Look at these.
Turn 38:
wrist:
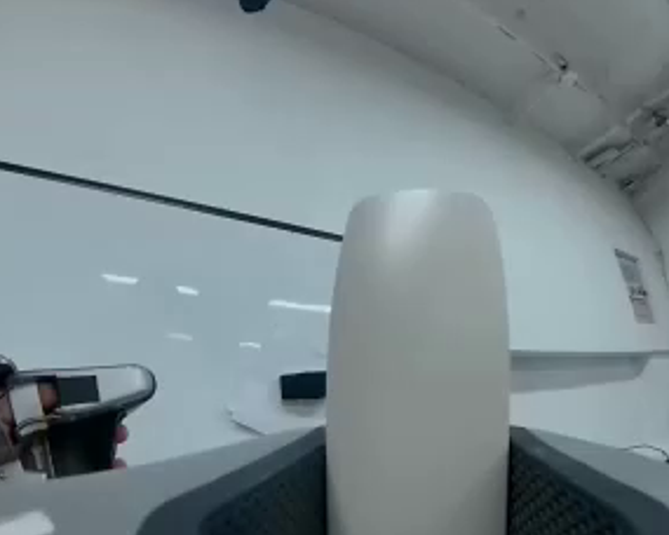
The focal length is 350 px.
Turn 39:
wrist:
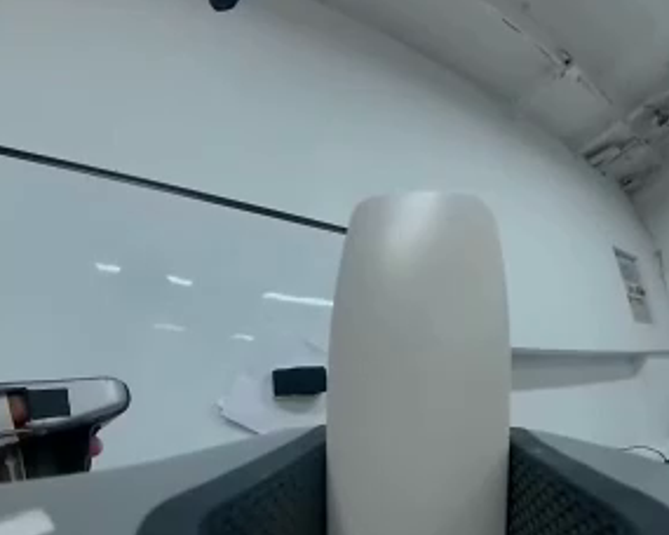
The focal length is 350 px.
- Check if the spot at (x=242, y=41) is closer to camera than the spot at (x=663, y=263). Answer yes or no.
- Yes
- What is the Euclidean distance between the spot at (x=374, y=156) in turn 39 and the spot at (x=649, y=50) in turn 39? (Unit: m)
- ~2.2 m
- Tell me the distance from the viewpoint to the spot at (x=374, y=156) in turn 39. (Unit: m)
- Approximately 1.3 m.
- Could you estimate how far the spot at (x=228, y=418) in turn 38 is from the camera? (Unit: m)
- Estimated at 0.7 m.
